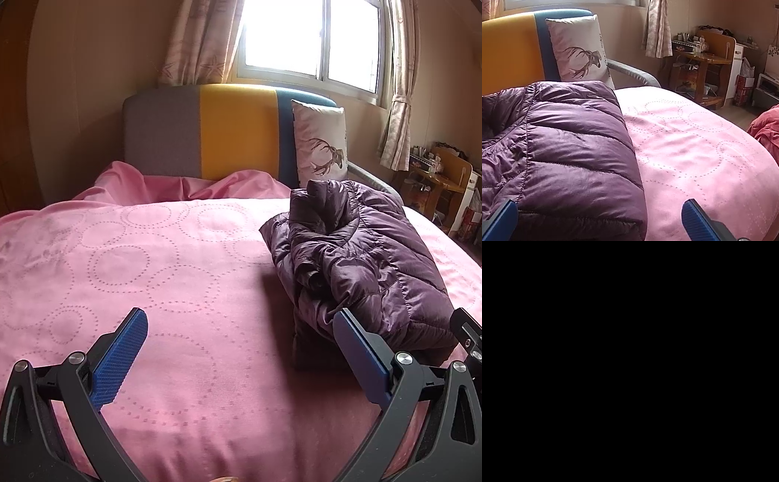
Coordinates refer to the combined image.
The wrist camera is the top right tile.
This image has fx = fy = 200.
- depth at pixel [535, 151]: 20.4 cm
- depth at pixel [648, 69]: 183.7 cm
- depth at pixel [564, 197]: 16.0 cm
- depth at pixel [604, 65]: 116.2 cm
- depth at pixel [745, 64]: 199.5 cm
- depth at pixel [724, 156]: 39.7 cm
